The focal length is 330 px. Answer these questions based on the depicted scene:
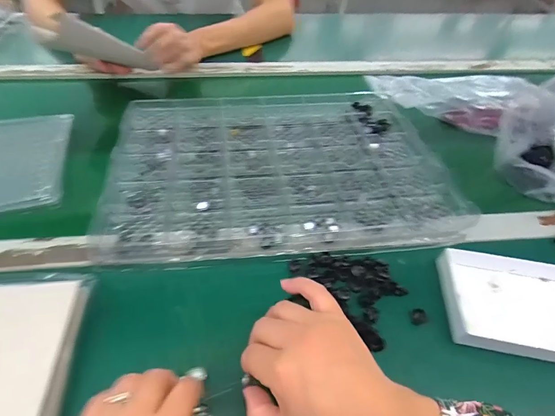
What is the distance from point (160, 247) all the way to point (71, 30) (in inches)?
14.33

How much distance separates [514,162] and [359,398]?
0.439 m

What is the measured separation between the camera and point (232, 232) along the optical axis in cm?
38.8

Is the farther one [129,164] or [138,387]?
[129,164]

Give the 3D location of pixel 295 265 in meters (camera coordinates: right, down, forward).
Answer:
(0.020, 0.065, 0.373)

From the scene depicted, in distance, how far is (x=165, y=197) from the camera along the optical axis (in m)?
0.411

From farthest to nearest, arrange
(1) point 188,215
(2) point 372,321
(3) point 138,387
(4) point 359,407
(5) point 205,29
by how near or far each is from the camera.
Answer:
(5) point 205,29 → (1) point 188,215 → (2) point 372,321 → (3) point 138,387 → (4) point 359,407

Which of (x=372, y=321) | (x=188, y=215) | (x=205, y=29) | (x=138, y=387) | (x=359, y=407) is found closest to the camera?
(x=359, y=407)

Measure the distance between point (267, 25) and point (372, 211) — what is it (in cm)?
59.7

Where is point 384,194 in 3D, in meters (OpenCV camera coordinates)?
(0.139, -0.018, 0.441)

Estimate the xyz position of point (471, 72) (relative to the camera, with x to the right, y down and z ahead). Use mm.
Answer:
(404, -284, 713)

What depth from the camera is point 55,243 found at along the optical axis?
377mm

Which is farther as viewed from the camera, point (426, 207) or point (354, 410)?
point (426, 207)

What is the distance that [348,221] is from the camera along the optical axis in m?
0.410

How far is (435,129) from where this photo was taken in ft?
2.193

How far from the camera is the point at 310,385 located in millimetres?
200

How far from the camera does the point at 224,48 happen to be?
757mm

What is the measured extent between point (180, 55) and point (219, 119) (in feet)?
0.565

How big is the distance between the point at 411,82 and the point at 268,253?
1.359 feet

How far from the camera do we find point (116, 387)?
0.750 ft

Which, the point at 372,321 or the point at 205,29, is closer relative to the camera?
the point at 372,321

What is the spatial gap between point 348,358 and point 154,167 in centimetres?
35.7

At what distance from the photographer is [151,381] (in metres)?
0.237
